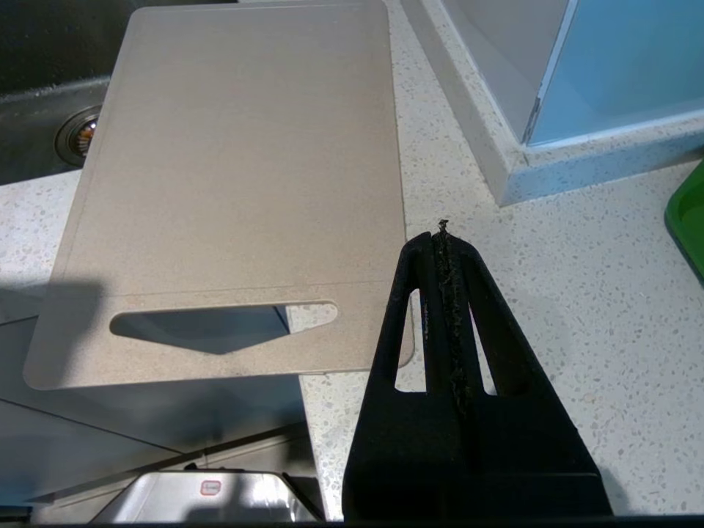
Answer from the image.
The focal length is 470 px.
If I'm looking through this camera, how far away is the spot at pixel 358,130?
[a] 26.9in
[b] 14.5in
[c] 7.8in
b
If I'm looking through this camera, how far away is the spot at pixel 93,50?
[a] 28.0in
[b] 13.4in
a
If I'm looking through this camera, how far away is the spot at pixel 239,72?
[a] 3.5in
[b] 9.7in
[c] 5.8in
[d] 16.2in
d
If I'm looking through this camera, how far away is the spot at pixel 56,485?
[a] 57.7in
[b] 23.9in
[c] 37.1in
c
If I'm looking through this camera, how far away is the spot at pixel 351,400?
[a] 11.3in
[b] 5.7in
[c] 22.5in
a
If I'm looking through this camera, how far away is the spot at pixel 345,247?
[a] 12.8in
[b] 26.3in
a
